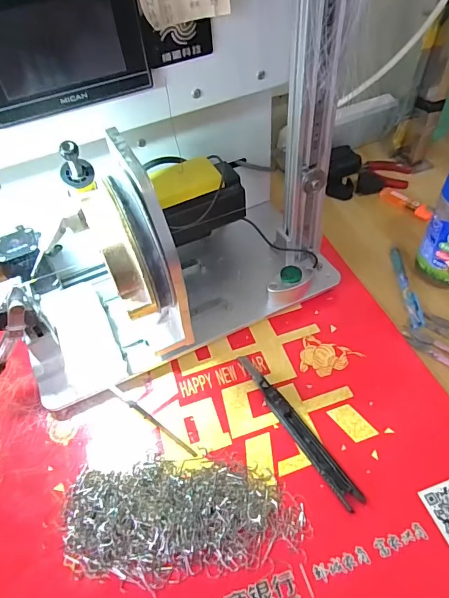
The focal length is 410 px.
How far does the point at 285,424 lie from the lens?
1.242ft

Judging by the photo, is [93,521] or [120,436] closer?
[93,521]

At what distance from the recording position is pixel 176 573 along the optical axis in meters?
0.313

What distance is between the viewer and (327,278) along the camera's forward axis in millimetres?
477

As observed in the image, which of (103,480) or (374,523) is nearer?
(374,523)

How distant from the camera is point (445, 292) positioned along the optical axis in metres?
0.473

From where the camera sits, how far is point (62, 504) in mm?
352

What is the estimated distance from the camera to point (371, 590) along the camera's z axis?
30.0 cm

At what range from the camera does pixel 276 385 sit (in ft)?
1.339

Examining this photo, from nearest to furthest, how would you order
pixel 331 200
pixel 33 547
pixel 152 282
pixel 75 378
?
pixel 152 282, pixel 33 547, pixel 75 378, pixel 331 200

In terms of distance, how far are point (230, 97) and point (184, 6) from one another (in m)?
0.093

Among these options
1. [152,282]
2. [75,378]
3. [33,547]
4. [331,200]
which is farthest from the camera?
[331,200]

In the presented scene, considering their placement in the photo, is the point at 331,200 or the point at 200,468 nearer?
the point at 200,468

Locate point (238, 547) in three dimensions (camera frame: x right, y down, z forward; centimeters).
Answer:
(1.1, 19.6, 32.0)

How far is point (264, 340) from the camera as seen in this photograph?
17.56 inches

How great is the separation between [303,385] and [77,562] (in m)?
0.246

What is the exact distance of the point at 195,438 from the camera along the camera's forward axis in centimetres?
38.3

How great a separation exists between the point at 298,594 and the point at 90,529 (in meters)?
0.170

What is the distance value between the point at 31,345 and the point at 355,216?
442mm

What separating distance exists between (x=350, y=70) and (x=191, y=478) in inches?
25.38

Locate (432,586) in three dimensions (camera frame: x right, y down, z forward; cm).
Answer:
(15.2, 21.0, 29.8)

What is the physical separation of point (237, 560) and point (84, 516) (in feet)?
0.429

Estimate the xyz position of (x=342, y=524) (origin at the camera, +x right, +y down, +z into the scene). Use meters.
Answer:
(0.095, 0.182, 0.327)
